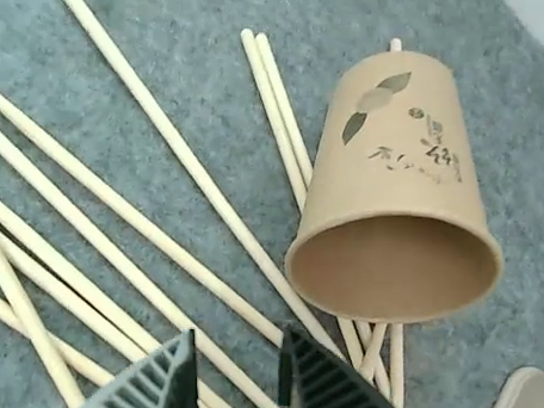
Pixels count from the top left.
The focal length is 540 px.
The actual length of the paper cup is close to 102 millimeters.
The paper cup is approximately 61 millimeters in width.
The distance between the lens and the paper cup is 163 millimeters.
